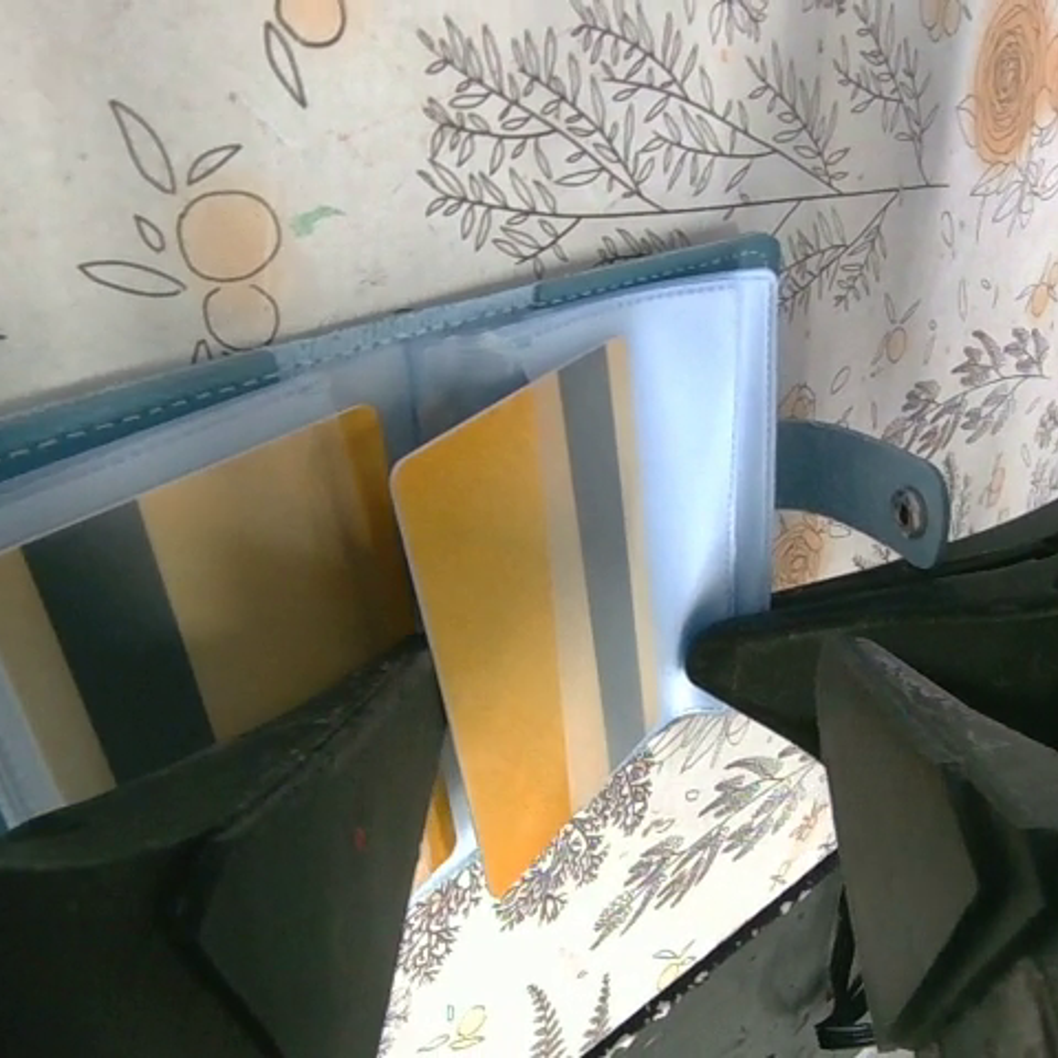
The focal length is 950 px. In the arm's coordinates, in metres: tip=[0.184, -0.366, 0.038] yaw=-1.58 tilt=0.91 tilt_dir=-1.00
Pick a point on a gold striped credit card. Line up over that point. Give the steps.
Gold striped credit card: pixel (516, 494)
Going straight down, the gripper lands at: (557, 620)
Offset right in the image: about -0.007 m
Offset up in the image: about 0.026 m
Image right, in the arm's axes = (cos(yaw), sin(yaw)) = (cos(-1.58), sin(-1.58)) = (-0.009, -1.000)
Image up, in the arm's axes = (-sin(yaw), cos(yaw)) = (1.000, -0.009)
Move = offset right * image right + offset up * image up = -0.007 * (-0.009, -1.000) + 0.026 * (1.000, -0.009) = (0.026, 0.007) m
New position = tip + move = (0.184, -0.366) + (0.026, 0.007) = (0.210, -0.359) m
Length of the move = sqrt(0.026^2 + 0.007^2) = 0.027 m
Already lined up (within 0.02 m)? 0.027 >= 0.02, so no
